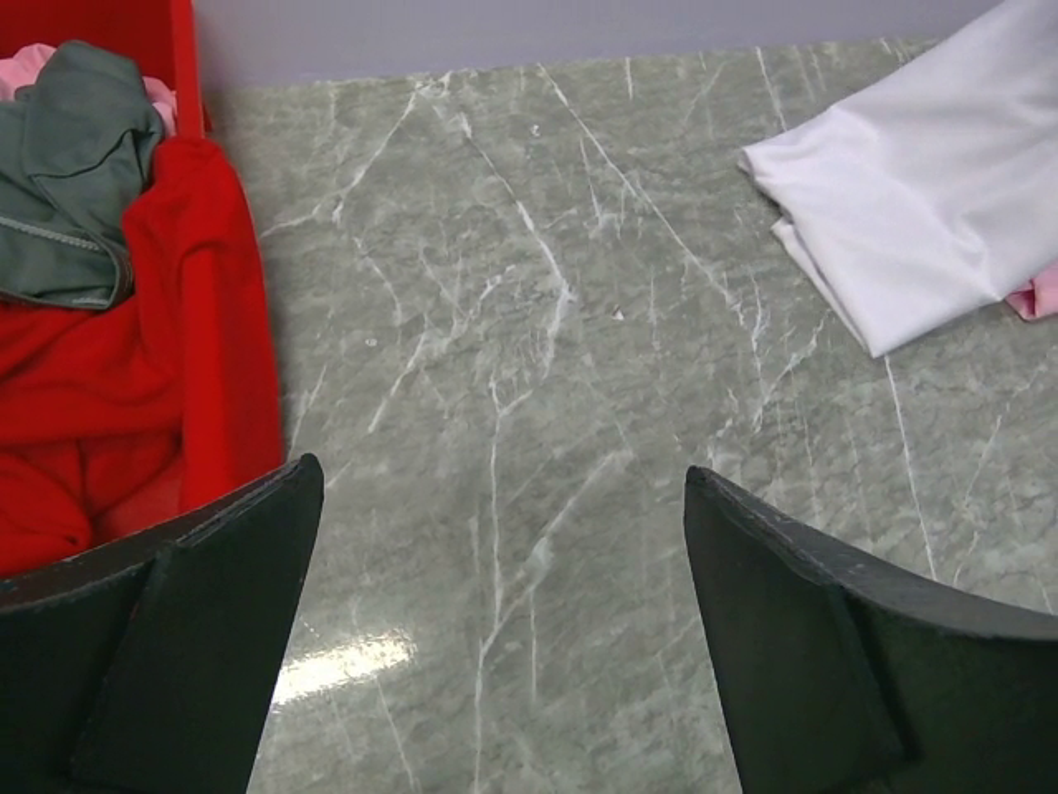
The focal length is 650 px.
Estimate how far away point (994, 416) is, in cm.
47.8
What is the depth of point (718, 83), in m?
0.62
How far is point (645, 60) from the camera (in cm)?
62.6
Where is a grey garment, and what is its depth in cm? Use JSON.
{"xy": [83, 131], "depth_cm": 38.7}
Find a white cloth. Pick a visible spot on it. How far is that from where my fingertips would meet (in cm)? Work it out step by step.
Where the fingertips would meet: pixel (500, 478), depth: about 14.9 cm
White cloth: pixel (916, 194), depth: about 50.5 cm
Ahead = object depth - fingertip depth = 50.5 - 14.9 = 35.6 cm
Right of the fingertips: about 31.4 cm
Down from the fingertips: about -18.1 cm
Total distance = sqrt(ahead^2 + right^2 + down^2) = sqrt(35.6^2 + 31.4^2 + (-18.1)^2) = 50.8 cm
